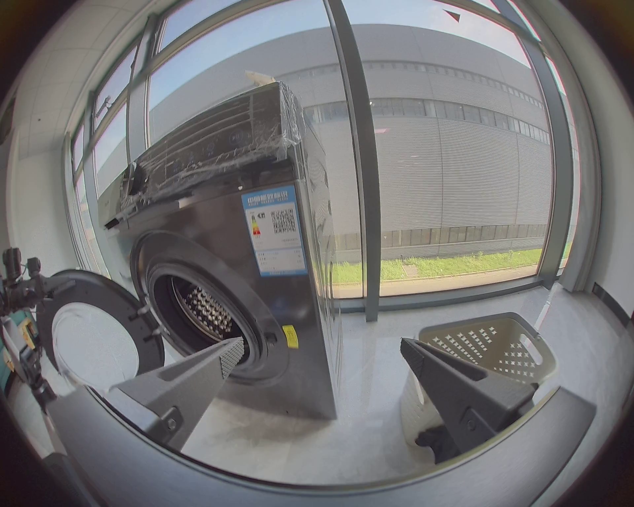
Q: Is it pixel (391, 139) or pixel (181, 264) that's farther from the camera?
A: pixel (391, 139)
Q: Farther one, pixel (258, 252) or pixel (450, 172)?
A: pixel (450, 172)
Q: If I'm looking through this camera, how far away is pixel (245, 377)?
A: 379 mm
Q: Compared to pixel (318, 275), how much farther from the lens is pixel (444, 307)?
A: 617 mm
